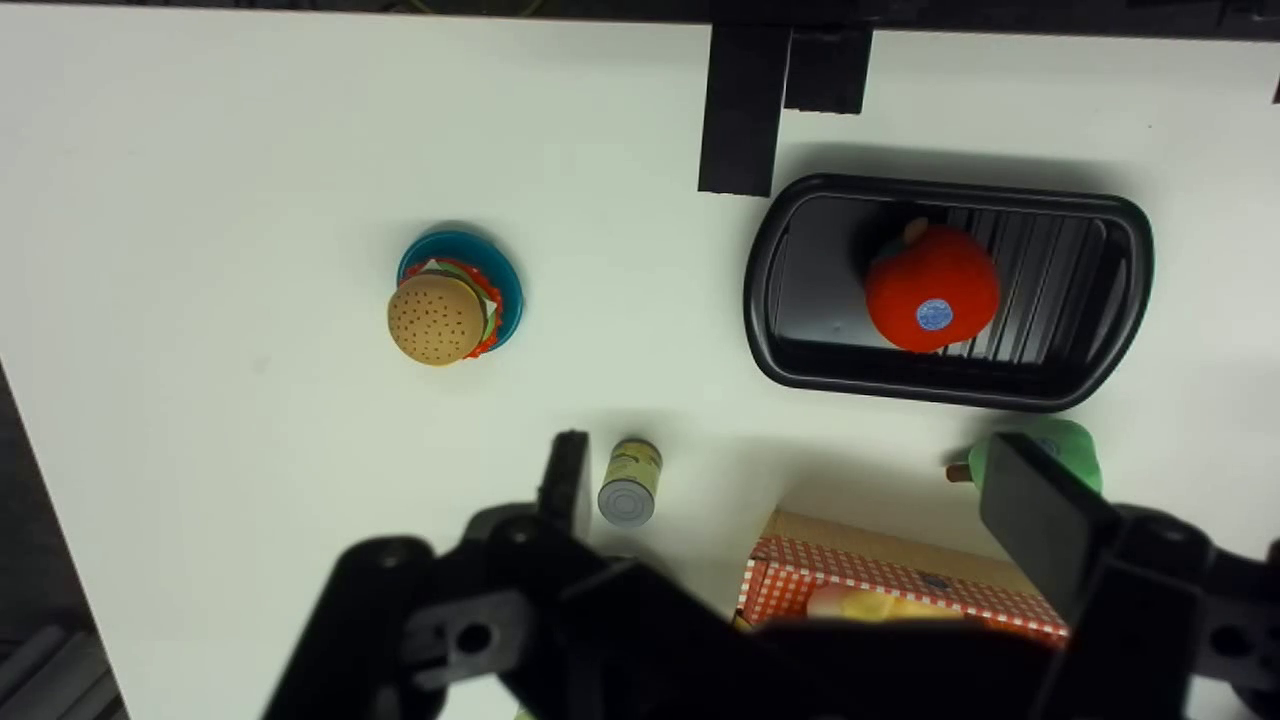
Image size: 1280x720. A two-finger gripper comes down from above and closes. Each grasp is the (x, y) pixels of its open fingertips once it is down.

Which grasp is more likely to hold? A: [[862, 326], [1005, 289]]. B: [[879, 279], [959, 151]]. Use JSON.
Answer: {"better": "A", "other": "finger_hits_object"}

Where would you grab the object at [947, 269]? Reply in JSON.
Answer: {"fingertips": [[886, 346], [976, 234]]}

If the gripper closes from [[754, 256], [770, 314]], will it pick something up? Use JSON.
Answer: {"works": false, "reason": "too_narrow"}

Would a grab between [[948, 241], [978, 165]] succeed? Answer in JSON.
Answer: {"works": false, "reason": "blocked"}

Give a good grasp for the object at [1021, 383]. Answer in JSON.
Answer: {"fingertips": [[894, 402], [909, 350]]}

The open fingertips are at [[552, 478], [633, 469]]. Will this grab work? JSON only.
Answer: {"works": false, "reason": "finger_hits_object"}

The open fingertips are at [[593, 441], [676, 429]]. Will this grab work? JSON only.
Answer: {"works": false, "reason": "misses"}

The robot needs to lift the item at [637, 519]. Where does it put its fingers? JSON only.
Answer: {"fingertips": [[593, 471], [669, 490]]}

